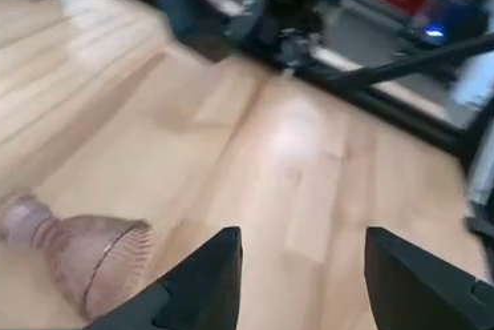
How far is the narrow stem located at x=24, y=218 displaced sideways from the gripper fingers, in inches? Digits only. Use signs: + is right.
-7.1
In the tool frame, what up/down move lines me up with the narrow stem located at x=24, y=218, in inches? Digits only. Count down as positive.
3.0
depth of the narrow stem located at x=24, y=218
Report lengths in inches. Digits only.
11.7
